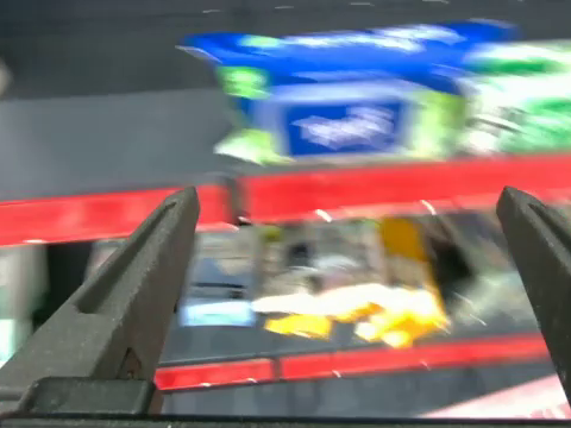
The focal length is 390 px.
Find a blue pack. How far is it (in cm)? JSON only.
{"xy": [339, 93], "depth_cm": 25.7}
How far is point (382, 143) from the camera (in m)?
0.293
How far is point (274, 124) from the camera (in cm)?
27.7
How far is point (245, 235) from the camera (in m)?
0.711
